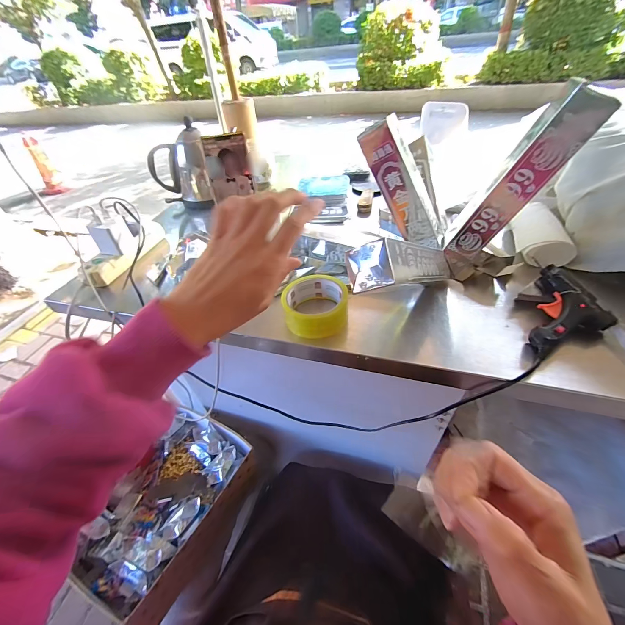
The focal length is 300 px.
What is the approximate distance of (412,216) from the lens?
395 mm

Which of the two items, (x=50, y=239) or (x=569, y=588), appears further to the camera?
(x=50, y=239)

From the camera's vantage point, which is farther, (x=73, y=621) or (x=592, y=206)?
(x=73, y=621)

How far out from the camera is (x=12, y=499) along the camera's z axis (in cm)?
18.9

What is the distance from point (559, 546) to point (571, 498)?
82.5cm

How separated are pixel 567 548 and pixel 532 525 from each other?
0.017 meters

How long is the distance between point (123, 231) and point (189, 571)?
600 mm

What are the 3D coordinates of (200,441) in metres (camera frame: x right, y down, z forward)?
(-0.233, 0.270, 0.621)

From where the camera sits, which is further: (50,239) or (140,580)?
(50,239)

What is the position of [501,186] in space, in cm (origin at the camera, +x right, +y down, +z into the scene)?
(21.5, -14.3, 33.8)

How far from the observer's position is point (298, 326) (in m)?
0.392

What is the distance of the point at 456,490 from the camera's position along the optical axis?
0.185 metres

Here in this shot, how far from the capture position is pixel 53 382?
0.687ft

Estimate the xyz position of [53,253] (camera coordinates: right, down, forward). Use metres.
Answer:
(-1.866, -0.425, 2.136)

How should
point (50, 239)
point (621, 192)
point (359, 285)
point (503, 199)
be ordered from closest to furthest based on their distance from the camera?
point (359, 285), point (503, 199), point (621, 192), point (50, 239)

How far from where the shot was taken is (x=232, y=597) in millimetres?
459

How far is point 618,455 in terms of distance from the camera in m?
0.795

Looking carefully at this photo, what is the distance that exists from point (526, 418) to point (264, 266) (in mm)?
961

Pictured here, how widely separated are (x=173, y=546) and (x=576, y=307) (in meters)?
0.693

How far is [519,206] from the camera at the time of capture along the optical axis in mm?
340

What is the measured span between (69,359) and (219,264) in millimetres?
128

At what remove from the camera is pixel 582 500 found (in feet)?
2.336

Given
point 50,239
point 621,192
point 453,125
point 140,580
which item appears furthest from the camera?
point 50,239
